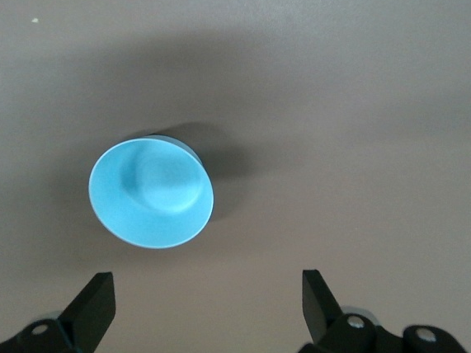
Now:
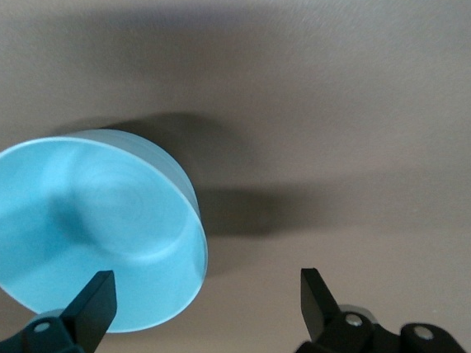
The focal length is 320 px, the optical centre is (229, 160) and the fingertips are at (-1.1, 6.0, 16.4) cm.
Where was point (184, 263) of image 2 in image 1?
[199, 210]
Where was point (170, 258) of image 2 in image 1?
[191, 207]
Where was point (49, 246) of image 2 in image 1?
[122, 205]
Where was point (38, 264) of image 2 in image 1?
[118, 214]
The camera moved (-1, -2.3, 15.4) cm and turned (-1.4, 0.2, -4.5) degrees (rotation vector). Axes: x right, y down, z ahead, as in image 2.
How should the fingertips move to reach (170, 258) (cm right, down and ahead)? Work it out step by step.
Same point in image 1: (191, 207)
Lens distortion: small
With the camera's turn undone = (191, 207) rotated by (1.4, -0.2, 4.5) degrees = (187, 196)
Parallax in y = 196 - 258 = -62 px
Pixels from centre = 196 - 160 = 36 px
Depth = (focal length * move down - pixels from centre * move ahead) / parallax = (320 * (-2.3) - 36 * 15.4) / (-62) = (-736 - 554.4) / (-62) = -1290.4 / (-62) = 20.8 cm
Right of the camera = (x - centre x) * depth / focal length = (170 - 229) * 20.8 / 320 = -3.8 cm
Down from the camera = (y - centre y) * depth / focal length = (258 - 160) * 20.8 / 320 = 6.4 cm
From the fingertips = (right, down, depth) - fingertips = (-3.8, 6.4, 20.8) - (-1.1, 6.0, 16.4) = (-2.7, 0.4, 4.4) cm
Between the fingers? no
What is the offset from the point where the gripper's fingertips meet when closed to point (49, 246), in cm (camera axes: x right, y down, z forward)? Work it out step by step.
Same point in image 1: (122, 205)
Lens distortion: small
With the camera's turn undone = (122, 205) rotated by (1.4, -0.2, 4.5) degrees = (118, 189)
Parallax in x = 118 - 49 = 69 px
Pixels from centre = 118 - 229 = -111 px
Depth = (focal length * move right - pixels from centre * move ahead) / parallax = (320 * (-1) - (-111) * 15.4) / 69 = (-320 - (-1709.4)) / 69 = 1389.4 / 69 = 20.1 cm
Right of the camera: about -11.5 cm
Down from the camera: about 5.4 cm
From the fingertips = (right, down, depth) - fingertips = (-11.5, 5.4, 20.1) - (-1.1, 6.0, 16.4) = (-10.4, -0.6, 3.7) cm
Between the fingers? no
